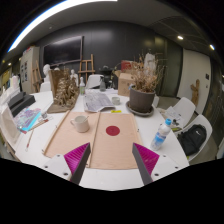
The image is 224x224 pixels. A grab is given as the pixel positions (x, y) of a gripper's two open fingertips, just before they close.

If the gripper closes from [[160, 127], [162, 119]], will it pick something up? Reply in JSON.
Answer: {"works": false, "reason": "slips"}

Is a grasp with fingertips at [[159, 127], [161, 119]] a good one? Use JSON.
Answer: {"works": false, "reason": "misses"}

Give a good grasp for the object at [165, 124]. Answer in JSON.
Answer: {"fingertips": [[160, 121], [172, 128]]}

